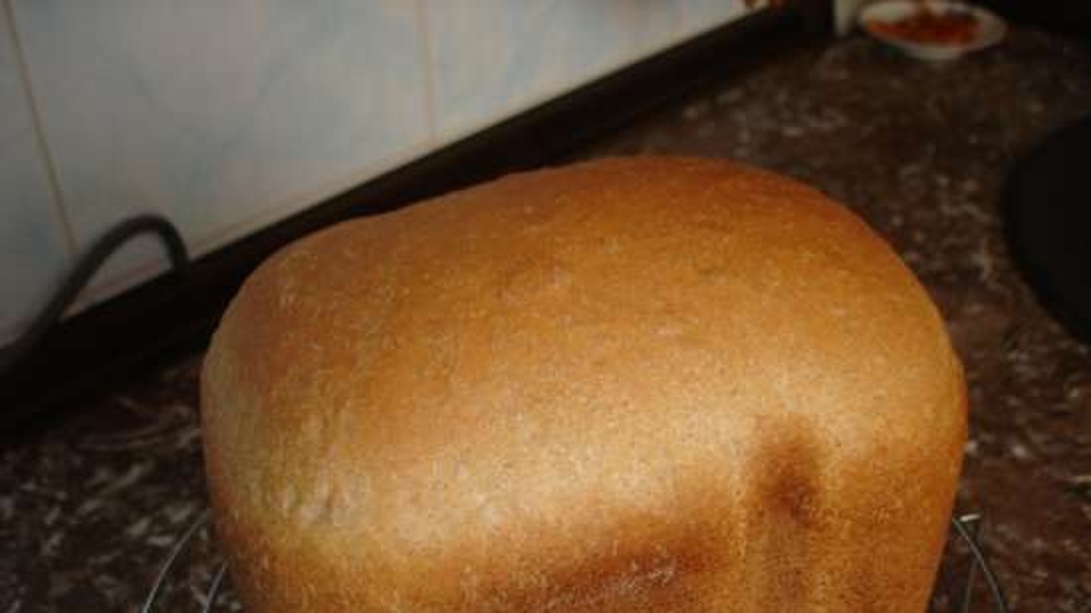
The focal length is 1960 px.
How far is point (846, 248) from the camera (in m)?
0.481
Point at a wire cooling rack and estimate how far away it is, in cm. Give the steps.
Pixel: (211, 572)
Opposite edges: (157, 578), (990, 572)
Size in the image = sqrt((990 - 157)^2 + (578 - 572)^2) = 833 px
Real size: about 23.0 cm
Distance = focal length * real size / size in the image = 1960 * 23.0 / 833 = 54.1 cm
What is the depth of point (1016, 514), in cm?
55.7
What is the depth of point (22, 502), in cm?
56.8
